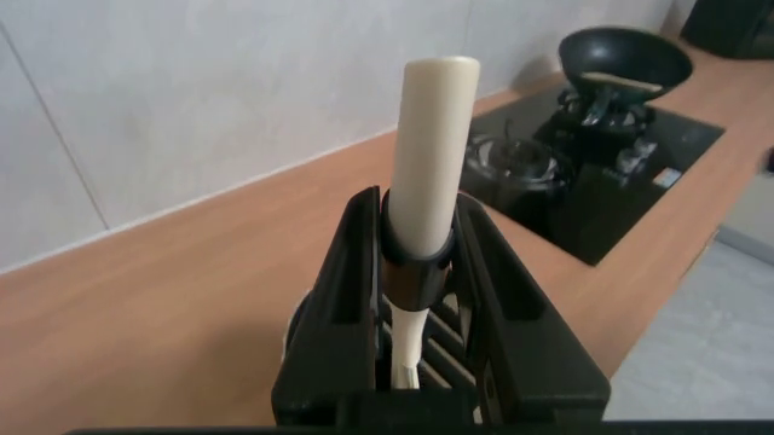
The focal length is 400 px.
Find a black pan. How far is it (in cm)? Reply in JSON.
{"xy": [627, 53], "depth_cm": 96.9}
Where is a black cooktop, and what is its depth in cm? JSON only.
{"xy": [573, 179], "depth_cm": 68.1}
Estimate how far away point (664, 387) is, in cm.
127.4
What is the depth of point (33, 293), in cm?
47.8
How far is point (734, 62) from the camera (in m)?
1.343
